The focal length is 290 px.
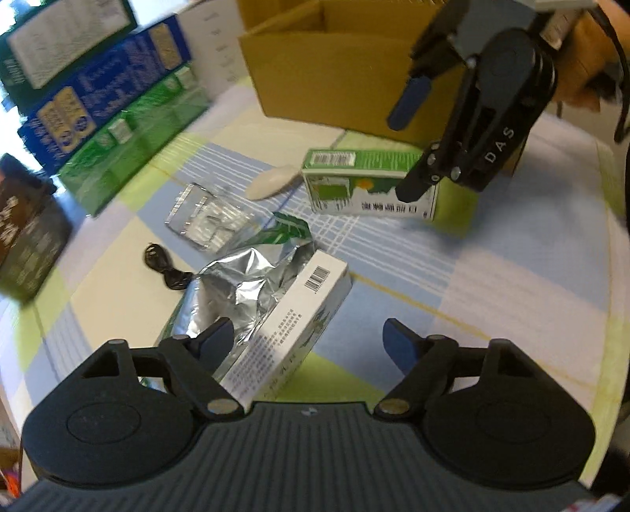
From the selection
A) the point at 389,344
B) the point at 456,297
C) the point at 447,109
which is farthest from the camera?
the point at 447,109

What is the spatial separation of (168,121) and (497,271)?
46.0cm

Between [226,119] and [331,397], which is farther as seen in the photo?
[226,119]

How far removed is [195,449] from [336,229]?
232 millimetres

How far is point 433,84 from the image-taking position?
0.744 feet

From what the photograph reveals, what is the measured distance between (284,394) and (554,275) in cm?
24.9

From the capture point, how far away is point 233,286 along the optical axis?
0.697 ft

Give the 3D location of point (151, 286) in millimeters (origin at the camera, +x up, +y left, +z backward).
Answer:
(-36, 159, -264)

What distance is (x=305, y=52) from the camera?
262 mm

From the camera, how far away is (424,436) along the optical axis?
49 millimetres

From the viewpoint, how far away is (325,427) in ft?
0.178

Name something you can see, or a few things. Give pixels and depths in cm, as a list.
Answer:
- white barcoded box (290, 322): 18.4 cm
- open cardboard box (334, 70): 26.9 cm
- green box (369, 185): 23.1 cm
- crumpled foil bag (236, 291): 21.3 cm

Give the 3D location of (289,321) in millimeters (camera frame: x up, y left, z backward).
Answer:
(-45, 13, -185)

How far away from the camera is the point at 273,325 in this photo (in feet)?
0.608

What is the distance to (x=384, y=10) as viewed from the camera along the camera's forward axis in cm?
33.0

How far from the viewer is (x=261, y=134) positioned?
363mm

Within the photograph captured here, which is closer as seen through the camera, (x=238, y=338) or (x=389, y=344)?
(x=389, y=344)

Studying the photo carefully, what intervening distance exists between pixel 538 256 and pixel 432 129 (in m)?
0.168
